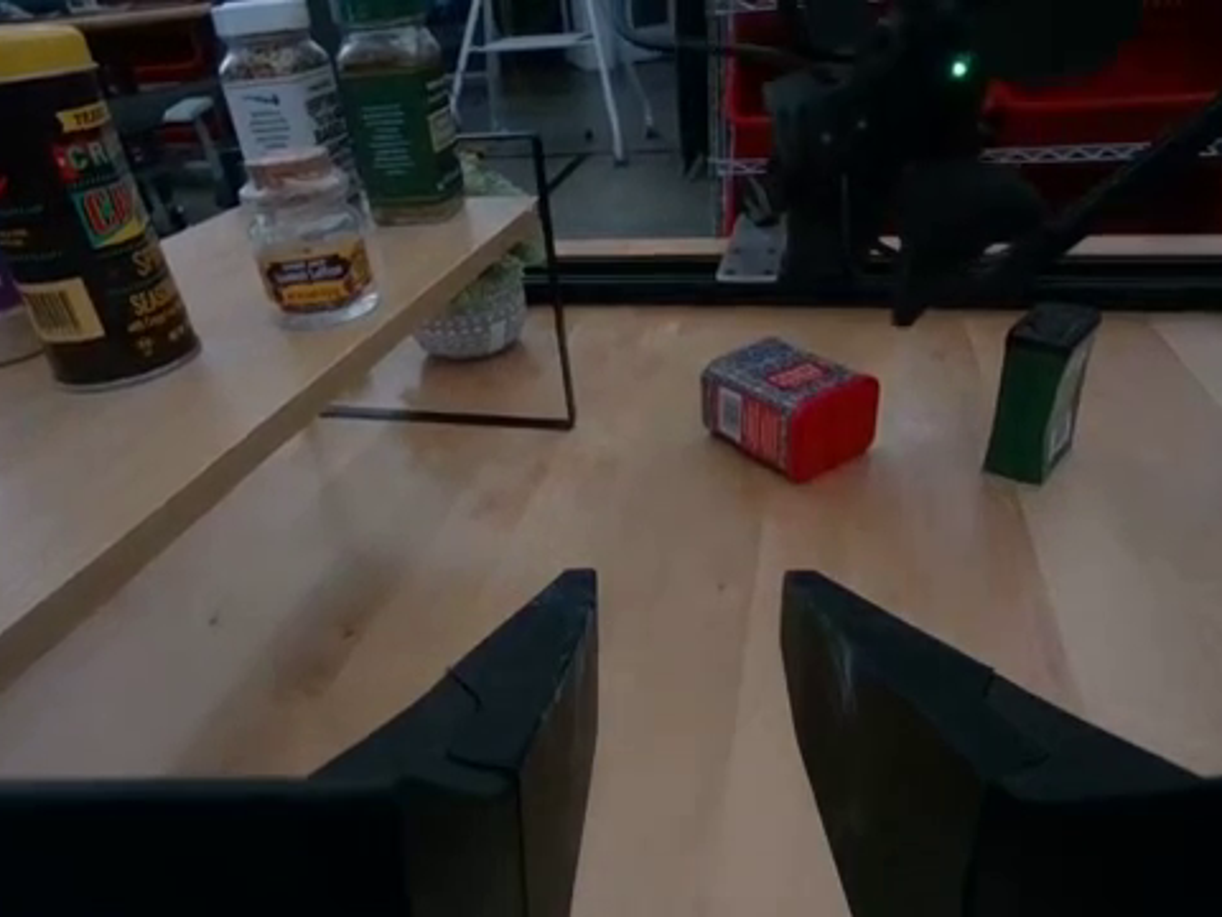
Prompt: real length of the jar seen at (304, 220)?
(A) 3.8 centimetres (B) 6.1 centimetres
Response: B

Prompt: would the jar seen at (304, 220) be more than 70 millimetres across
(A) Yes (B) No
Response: B

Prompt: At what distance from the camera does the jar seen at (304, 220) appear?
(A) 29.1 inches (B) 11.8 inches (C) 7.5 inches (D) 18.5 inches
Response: B

